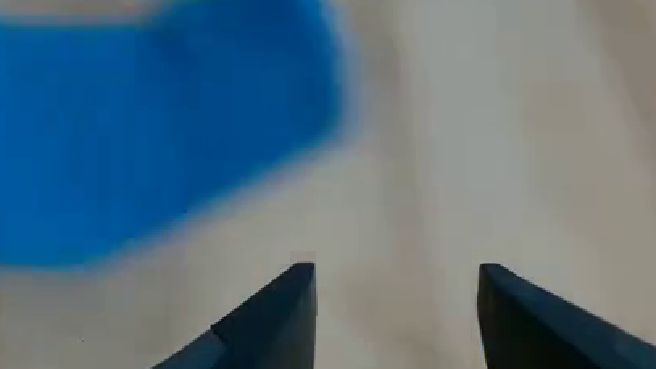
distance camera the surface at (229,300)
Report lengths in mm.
173

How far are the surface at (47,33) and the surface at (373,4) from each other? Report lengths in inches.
5.7

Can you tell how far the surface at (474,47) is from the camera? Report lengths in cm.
20.5

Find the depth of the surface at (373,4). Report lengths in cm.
22.2

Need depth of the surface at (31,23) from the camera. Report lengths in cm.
24.2

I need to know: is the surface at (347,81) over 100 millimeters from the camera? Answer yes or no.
Yes.

